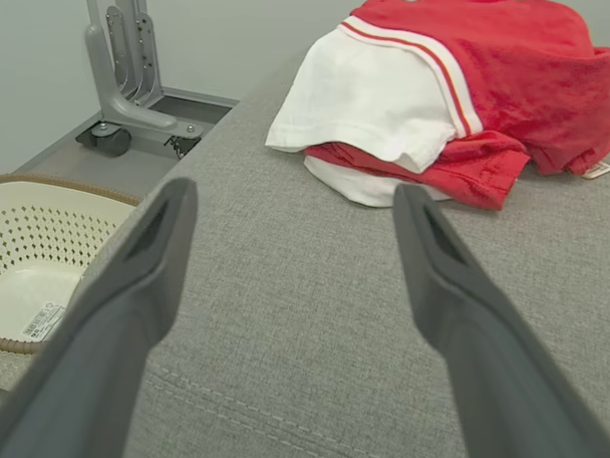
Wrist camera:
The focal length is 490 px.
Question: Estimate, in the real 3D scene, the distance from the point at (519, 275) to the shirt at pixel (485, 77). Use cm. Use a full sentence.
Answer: The actual distance between the point at (519, 275) and the shirt at pixel (485, 77) is close to 11.5 centimetres.

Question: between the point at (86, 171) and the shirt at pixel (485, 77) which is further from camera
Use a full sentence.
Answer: Of the point at (86, 171) and the shirt at pixel (485, 77), the more distant from the viewpoint is the point at (86, 171).

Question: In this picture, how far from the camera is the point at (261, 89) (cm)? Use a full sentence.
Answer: The point at (261, 89) lies at roughly 43.6 centimetres from the camera.

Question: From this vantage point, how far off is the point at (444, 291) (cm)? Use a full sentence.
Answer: Measured from the camera, the point at (444, 291) is 8.1 centimetres away.

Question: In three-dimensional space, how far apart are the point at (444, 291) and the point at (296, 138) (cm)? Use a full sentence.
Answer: As the crow flies, the point at (444, 291) to the point at (296, 138) is 24.7 centimetres.

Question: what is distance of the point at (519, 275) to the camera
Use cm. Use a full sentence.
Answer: From the lens, the point at (519, 275) is about 26.1 centimetres away.

